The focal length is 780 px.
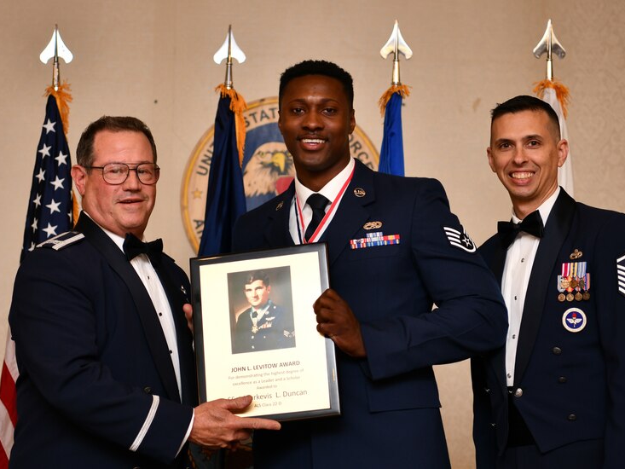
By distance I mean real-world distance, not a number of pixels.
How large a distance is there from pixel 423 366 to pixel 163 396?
828mm

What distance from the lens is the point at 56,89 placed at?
4542 millimetres

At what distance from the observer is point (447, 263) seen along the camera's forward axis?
2443 millimetres

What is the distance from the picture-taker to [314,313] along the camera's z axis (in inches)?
90.8

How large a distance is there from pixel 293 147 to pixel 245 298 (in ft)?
2.06

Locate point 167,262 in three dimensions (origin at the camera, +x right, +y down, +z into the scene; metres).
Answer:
(-0.55, 0.10, 2.95)

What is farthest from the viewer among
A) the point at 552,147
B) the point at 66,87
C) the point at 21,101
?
the point at 21,101

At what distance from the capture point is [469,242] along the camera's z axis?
2.54m

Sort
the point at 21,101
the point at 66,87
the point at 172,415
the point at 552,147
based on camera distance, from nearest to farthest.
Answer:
the point at 172,415 < the point at 552,147 < the point at 66,87 < the point at 21,101

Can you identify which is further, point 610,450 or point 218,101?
point 218,101

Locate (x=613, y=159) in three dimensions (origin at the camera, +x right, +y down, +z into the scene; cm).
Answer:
(217, -54, 558)

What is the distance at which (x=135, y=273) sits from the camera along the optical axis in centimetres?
256

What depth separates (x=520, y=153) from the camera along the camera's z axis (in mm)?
2932

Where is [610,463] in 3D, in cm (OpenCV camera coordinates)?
(93, 71, 240)

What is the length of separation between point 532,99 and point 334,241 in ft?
3.58

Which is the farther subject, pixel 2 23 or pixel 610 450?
pixel 2 23

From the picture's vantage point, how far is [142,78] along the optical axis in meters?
5.47

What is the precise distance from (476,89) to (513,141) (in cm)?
279

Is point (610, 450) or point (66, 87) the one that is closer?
point (610, 450)

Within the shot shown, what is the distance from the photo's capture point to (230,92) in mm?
4651

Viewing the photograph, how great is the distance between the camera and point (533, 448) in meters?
2.56

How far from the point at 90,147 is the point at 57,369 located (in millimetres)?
809

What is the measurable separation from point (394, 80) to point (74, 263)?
275cm
